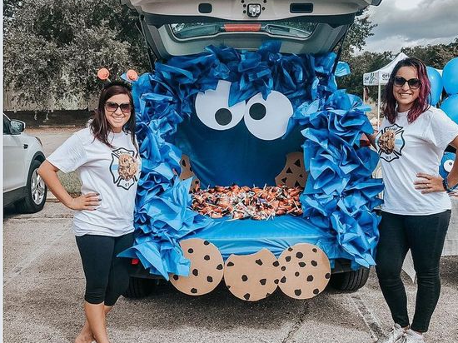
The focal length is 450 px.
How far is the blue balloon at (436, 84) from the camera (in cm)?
320.7
